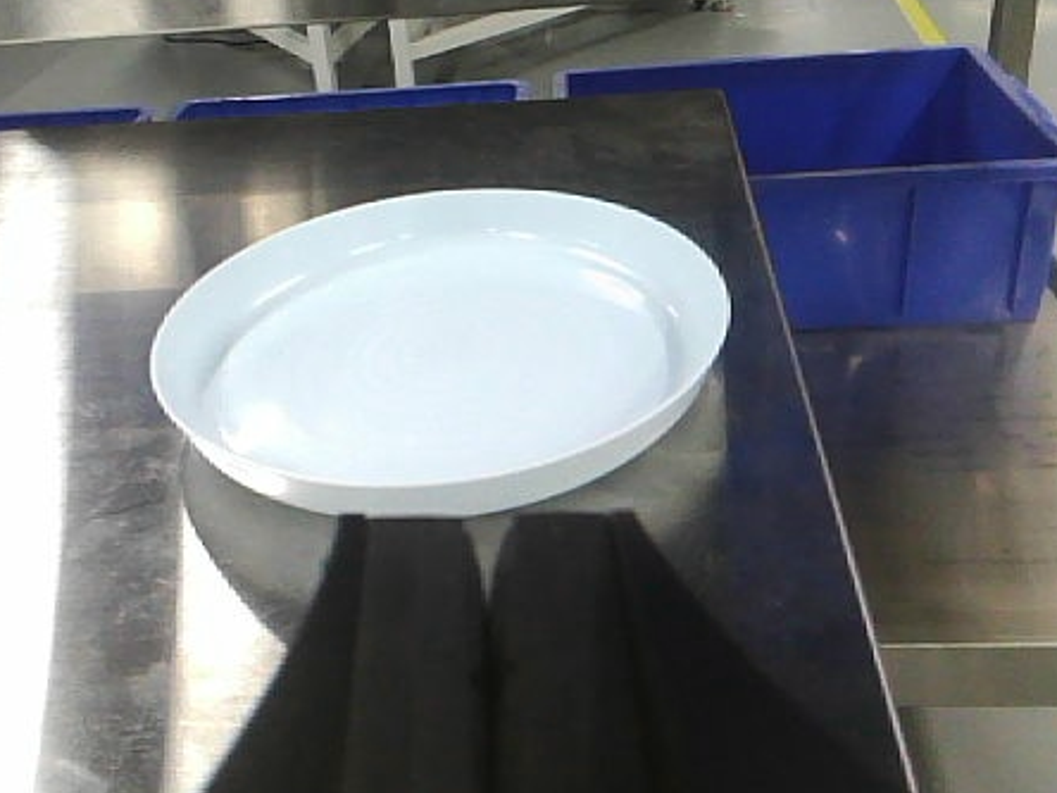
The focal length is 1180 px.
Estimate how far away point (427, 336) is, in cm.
40.3
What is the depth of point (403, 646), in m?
0.089
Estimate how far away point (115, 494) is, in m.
0.342
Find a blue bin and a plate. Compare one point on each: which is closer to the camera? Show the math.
Blue bin: at (905, 172), depth ≈ 108.0 cm
Plate: at (451, 351), depth ≈ 39.4 cm
Depths: 39.4 < 108.0
Closer to the camera: plate
